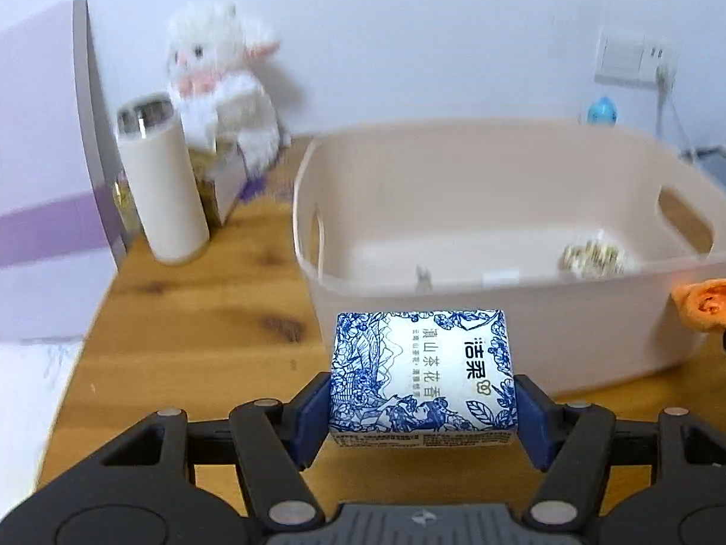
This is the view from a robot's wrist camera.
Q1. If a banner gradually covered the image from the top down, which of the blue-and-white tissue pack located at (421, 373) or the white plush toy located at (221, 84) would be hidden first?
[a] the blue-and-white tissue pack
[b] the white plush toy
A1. [b] the white plush toy

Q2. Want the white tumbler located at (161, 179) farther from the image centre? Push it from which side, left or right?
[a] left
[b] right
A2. [b] right

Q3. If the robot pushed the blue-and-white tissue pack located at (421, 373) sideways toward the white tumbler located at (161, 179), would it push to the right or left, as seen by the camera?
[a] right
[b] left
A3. [b] left

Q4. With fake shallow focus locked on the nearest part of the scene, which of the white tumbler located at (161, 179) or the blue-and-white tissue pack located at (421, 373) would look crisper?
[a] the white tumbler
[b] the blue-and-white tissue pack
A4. [b] the blue-and-white tissue pack

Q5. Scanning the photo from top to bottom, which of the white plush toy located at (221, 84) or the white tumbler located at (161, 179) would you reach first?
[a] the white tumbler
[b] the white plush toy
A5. [b] the white plush toy

